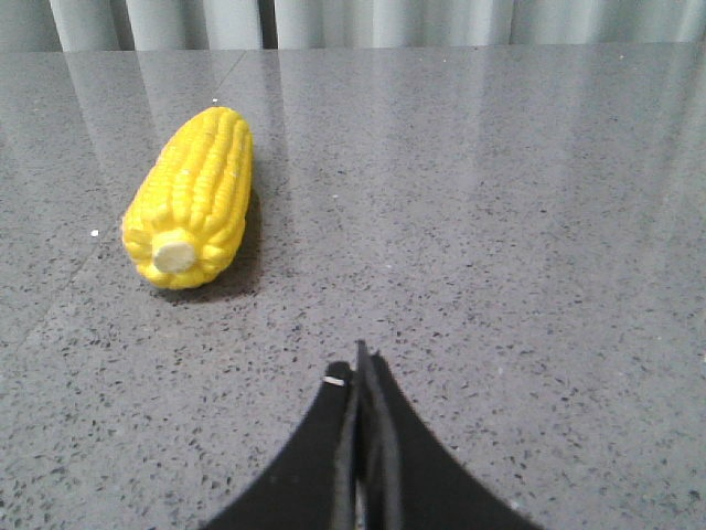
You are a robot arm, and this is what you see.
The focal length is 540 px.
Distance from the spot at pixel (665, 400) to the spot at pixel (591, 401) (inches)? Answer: 1.0
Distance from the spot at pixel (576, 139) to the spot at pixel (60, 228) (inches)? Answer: 13.4
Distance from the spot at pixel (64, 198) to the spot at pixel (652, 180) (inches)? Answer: 14.0
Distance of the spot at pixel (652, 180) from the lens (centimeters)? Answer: 33.3
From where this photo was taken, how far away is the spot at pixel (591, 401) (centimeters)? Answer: 18.8
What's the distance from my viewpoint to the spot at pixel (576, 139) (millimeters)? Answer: 392
